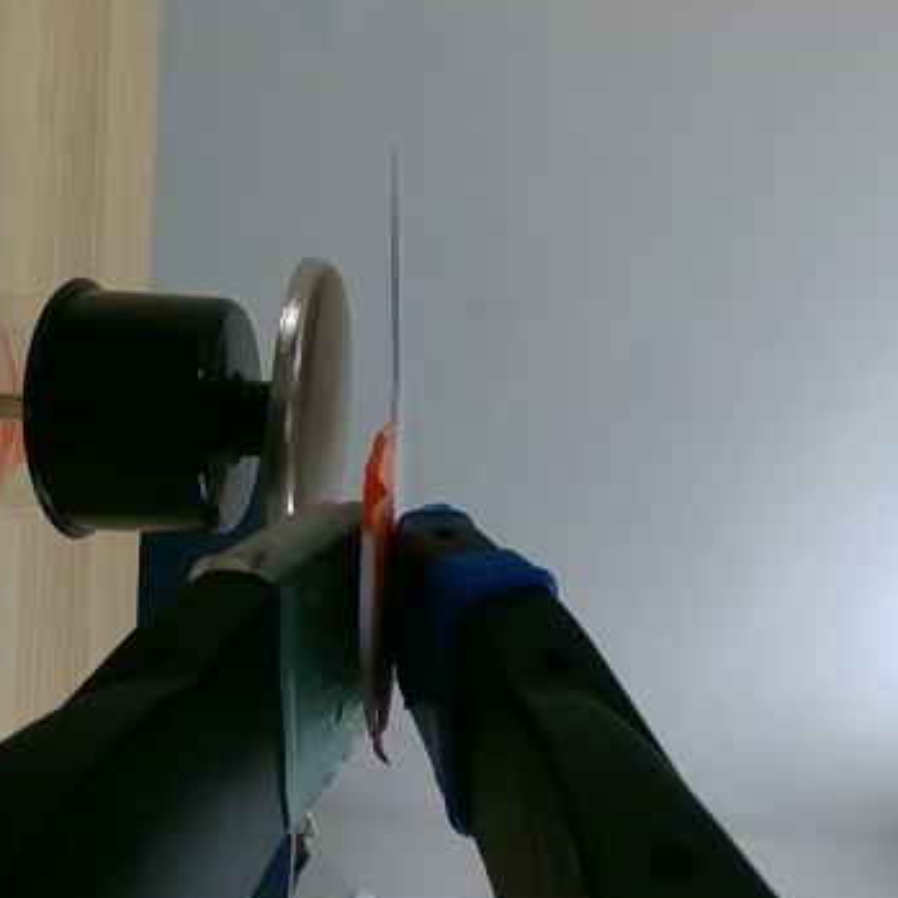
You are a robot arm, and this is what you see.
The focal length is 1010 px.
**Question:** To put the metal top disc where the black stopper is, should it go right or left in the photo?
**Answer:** left

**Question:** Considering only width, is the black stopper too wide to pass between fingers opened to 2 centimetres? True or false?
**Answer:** true

